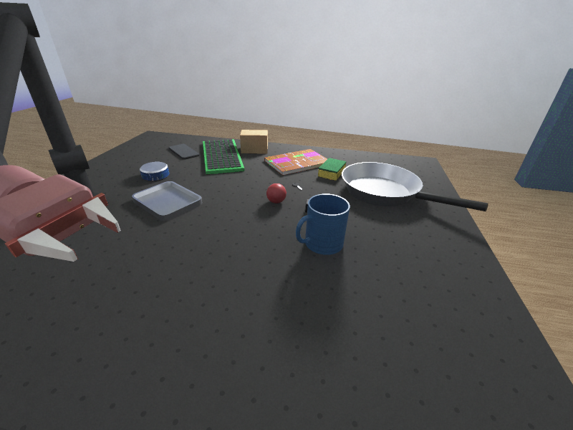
Question: Does the gap between the lens and the mug at pixel (x=324, y=226) exceed 30cm? True or false?
Answer: True

Question: How far back from the tray at pixel (x=167, y=200) is the box at pixel (x=253, y=141) along the optical axis (centimetres)? A rough figure will do.
Answer: 29

Question: Estimate the distance from the camera to the keyboard at pixel (x=221, y=157). Use centimetres. A rough figure will do.
Answer: 108

